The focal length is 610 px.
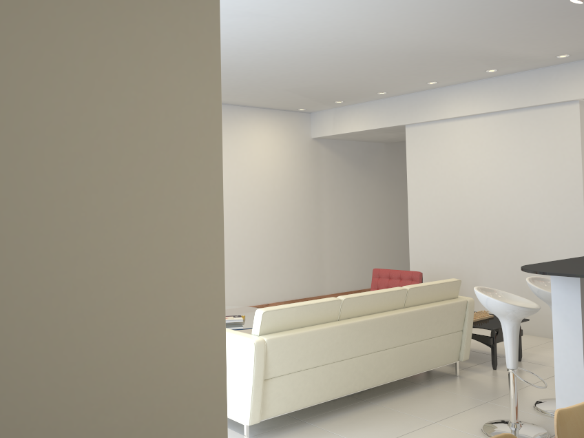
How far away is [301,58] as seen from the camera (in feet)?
20.9

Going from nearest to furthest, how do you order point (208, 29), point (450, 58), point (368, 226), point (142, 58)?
point (142, 58) → point (208, 29) → point (450, 58) → point (368, 226)

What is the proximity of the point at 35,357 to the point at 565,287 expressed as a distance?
3.41 metres

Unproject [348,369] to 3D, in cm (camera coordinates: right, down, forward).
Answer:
(44, 116, 482)

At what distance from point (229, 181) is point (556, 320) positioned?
5.88 metres

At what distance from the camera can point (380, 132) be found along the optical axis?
9707 millimetres

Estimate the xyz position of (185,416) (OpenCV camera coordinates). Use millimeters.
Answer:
(-349, 647, 2035)

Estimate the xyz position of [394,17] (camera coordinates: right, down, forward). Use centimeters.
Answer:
(86, -169, 505)

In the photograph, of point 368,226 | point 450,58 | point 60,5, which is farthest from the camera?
point 368,226

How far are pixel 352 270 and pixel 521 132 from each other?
170 inches

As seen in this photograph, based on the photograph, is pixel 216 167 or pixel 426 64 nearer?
pixel 216 167

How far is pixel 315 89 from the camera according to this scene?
26.7ft

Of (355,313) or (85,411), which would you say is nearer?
(85,411)

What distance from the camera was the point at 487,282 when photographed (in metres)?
7.99

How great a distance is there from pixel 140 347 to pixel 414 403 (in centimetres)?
370

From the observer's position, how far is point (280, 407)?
4.42 m

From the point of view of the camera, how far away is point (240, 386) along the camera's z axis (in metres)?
4.27

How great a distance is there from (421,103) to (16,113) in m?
7.46

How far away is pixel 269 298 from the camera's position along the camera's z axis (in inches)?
382

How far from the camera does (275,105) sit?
30.7 ft

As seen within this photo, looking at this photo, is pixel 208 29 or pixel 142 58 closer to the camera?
pixel 142 58

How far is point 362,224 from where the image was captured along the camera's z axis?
11.1 metres

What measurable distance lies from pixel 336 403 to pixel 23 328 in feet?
12.5
